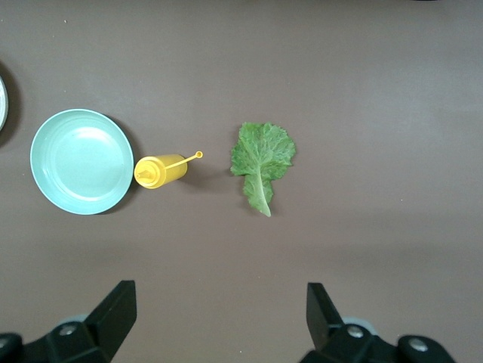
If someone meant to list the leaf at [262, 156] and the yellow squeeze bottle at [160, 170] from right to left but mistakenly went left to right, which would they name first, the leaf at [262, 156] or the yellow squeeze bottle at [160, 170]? the yellow squeeze bottle
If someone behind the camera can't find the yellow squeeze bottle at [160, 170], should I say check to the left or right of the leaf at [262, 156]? left
